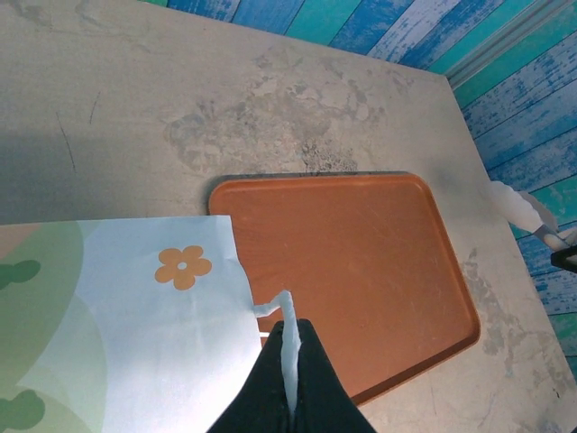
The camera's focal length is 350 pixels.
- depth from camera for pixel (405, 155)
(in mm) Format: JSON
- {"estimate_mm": 598}
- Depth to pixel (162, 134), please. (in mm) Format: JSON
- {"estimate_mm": 384}
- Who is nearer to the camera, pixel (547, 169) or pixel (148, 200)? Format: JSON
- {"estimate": "pixel (148, 200)"}
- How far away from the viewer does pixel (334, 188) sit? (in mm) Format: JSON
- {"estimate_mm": 481}
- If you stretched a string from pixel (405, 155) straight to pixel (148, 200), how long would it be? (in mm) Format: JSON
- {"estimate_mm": 427}
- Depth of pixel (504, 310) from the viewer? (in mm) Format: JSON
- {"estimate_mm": 585}
